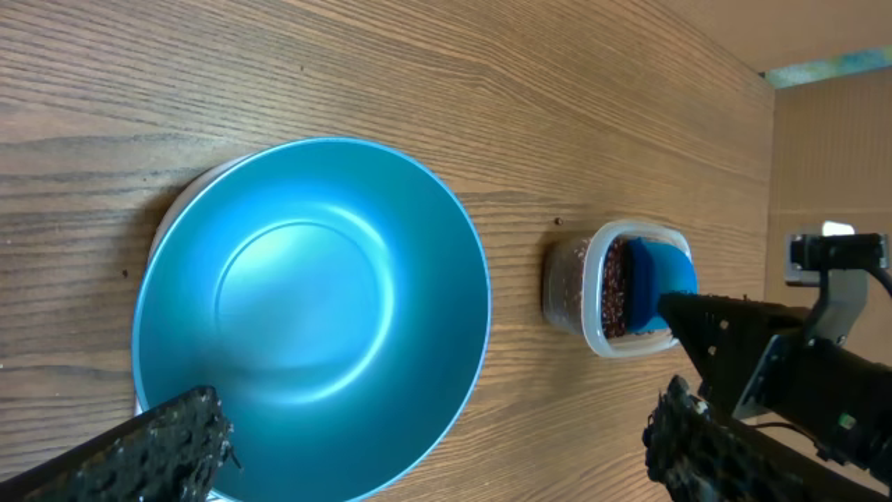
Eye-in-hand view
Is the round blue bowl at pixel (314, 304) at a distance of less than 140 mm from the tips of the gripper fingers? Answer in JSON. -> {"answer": false}
